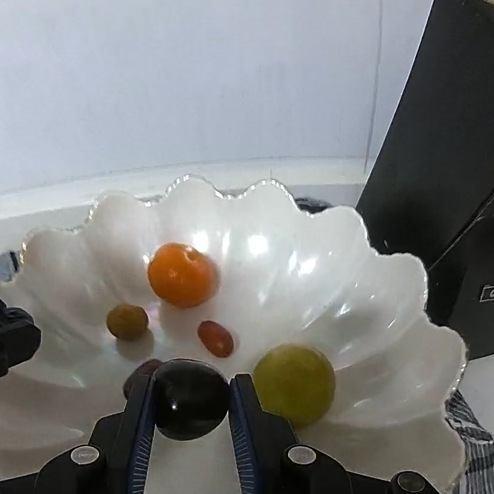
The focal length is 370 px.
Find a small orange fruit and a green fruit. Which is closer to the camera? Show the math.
Small orange fruit: pixel (181, 274), depth ≈ 25.4 cm
Green fruit: pixel (295, 380), depth ≈ 17.9 cm
Compare the depths: 17.9 < 25.4
Closer to the camera: green fruit
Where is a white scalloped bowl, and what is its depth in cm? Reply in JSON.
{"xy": [301, 277], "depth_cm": 25.6}
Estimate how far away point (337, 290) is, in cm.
23.7
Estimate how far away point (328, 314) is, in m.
0.24
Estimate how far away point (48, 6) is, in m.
0.21
